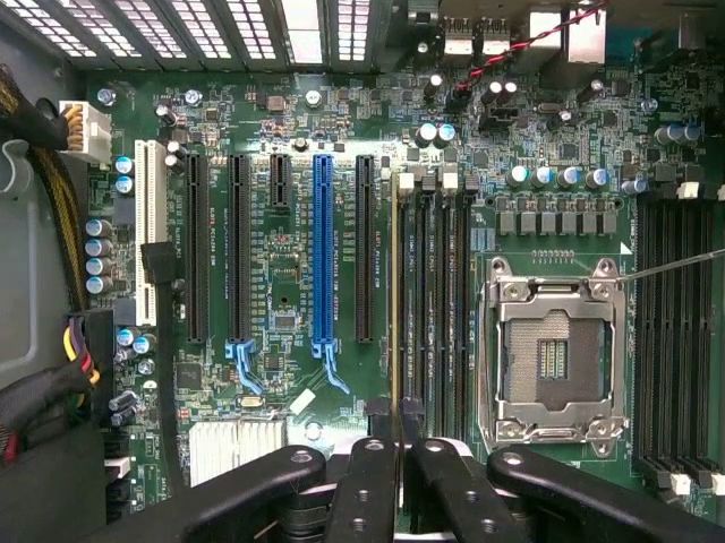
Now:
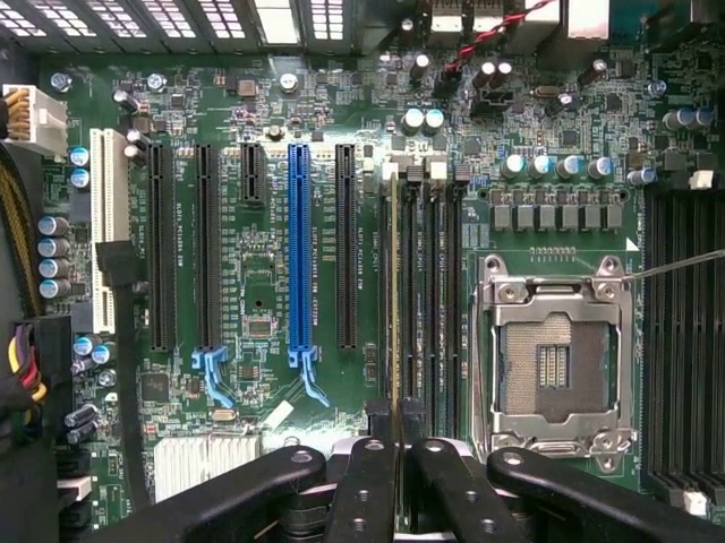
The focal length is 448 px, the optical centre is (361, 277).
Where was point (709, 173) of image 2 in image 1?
[695, 184]
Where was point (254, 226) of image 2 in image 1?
[280, 229]
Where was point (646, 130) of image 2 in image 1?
[639, 144]
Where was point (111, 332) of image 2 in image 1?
[152, 324]
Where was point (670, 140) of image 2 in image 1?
[661, 153]
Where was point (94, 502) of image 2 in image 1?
[132, 480]
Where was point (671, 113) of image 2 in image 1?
[662, 129]
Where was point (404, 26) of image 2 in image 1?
[420, 49]
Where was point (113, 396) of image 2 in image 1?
[151, 384]
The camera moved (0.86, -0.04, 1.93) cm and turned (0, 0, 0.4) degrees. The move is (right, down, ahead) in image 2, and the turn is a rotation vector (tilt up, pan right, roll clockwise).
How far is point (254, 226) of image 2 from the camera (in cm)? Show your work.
Match in image 1: (280, 229)
Lens distortion: small
Without the rotation = (280, 229) rotated by (0, 0, -0.4) degrees = (280, 230)
Disparity in x = 280 - 254 = 26 px
Pixels from centre = 280 - 361 = -81 px
Depth = (focal length · move right - pixels from centre · move ahead) / disparity = (448 · 0.86 - (-81) · 1.93) / 26 = (385.28 - (-156.33)) / 26 = 541.61 / 26 = 20.8 cm
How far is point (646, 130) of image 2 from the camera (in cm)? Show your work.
Match in image 1: (639, 144)
Lens distortion: small
Without the rotation = (639, 144) rotated by (0, 0, -0.4) degrees = (638, 142)
Disparity in y = 142 - 130 = 12 px
Pixels from centre = 142 - 277 = -135 px
Depth = (focal length · move down - pixels from centre · move ahead) / disparity = (448 · (-0.04) - (-135) · 1.93) / 12 = (-17.92 - (-260.55)) / 12 = 242.63 / 12 = 20.2 cm
